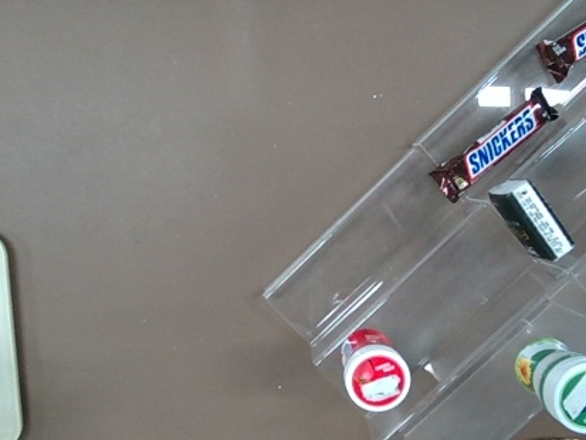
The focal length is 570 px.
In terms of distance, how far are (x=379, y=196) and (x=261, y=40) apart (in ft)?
0.67

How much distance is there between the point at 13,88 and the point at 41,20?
7.7 centimetres

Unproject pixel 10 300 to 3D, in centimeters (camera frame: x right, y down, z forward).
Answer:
(-30.8, 8.8, 61.8)

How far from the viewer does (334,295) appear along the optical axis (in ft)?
2.00

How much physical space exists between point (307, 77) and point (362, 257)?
20.0cm

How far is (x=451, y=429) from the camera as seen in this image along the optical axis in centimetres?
53.1

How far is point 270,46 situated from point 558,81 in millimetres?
296

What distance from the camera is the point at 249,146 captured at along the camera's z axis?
1.988 feet

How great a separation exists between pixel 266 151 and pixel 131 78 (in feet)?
0.53

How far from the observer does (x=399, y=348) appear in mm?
602

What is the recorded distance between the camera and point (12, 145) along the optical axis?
2.012ft

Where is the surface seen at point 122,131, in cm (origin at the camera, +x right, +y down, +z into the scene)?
(-18.1, -9.4, 60.8)

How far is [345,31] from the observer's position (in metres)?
0.60

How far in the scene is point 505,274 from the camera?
60.3 centimetres

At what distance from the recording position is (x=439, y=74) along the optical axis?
0.60 metres

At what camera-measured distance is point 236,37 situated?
0.60 meters

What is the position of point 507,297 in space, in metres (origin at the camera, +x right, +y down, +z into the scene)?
(0.231, 0.083, 0.600)

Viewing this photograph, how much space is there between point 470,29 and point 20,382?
2.028 feet
